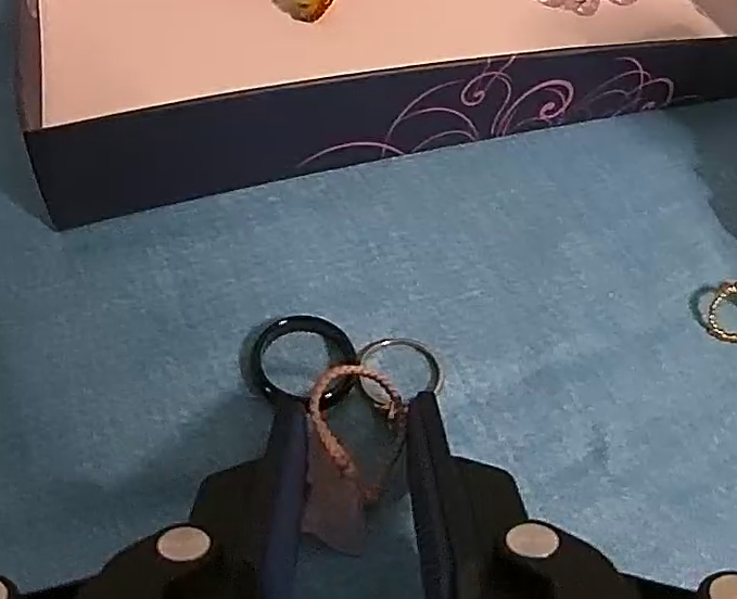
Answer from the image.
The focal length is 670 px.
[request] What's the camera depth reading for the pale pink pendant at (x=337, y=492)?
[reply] Roughly 12.4 cm.
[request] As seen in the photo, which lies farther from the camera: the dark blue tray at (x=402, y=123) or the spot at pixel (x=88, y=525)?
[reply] The dark blue tray at (x=402, y=123).
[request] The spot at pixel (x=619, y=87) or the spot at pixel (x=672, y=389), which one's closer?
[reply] The spot at pixel (x=672, y=389).
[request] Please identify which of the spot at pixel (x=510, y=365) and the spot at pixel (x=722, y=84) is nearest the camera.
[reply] The spot at pixel (x=510, y=365).
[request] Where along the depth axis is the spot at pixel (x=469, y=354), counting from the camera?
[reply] Roughly 14.7 cm.
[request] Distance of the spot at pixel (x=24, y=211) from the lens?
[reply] Roughly 15.4 cm.
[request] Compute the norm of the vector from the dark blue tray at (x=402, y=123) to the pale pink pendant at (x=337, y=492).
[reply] Roughly 9.6 cm.
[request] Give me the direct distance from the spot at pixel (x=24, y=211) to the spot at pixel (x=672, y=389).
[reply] Roughly 16.7 cm.
